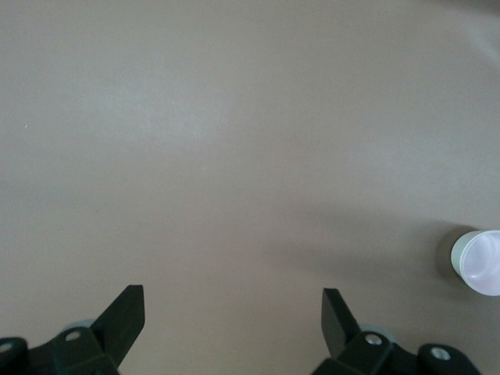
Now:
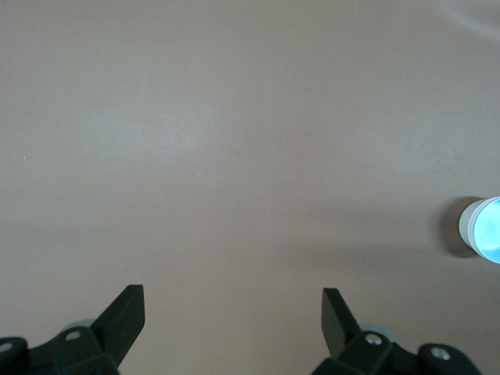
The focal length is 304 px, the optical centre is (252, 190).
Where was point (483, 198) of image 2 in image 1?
[479, 230]
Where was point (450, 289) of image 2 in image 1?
[433, 312]
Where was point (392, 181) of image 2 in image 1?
[394, 200]
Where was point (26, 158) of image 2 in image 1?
[27, 126]
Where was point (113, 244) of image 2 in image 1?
[108, 226]
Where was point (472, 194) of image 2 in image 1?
[469, 225]
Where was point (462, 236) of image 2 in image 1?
[453, 263]
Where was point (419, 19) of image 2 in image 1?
[446, 43]
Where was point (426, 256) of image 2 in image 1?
[416, 278]
